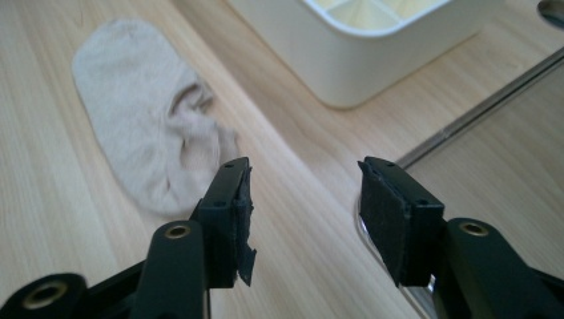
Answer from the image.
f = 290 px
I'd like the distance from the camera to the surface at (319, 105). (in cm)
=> The surface at (319, 105) has a depth from the camera of 22.4 centimetres.
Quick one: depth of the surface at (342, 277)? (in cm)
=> The estimated depth of the surface at (342, 277) from the camera is 16.9 centimetres.
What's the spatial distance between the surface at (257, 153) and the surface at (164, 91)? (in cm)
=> A straight line from the surface at (257, 153) to the surface at (164, 91) would be 9.3 centimetres long.
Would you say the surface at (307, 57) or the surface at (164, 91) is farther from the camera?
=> Between the surface at (307, 57) and the surface at (164, 91), the greater distance from the camera belongs to the surface at (164, 91).
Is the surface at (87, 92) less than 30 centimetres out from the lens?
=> yes
